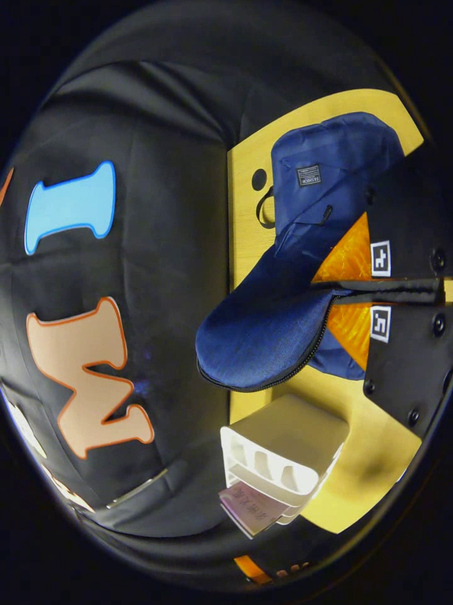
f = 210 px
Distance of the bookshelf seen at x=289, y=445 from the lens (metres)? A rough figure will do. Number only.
0.26
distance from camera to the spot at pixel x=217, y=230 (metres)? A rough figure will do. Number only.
0.47
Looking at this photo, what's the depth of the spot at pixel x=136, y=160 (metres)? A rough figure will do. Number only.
0.30
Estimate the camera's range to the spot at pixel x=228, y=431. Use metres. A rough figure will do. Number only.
0.33
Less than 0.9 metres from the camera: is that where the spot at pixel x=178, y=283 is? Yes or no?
yes
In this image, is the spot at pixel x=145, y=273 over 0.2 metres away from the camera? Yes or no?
yes
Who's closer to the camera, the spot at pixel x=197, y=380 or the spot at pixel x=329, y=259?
spot at pixel x=329, y=259
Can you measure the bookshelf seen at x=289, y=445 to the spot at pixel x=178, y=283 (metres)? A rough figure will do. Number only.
0.40
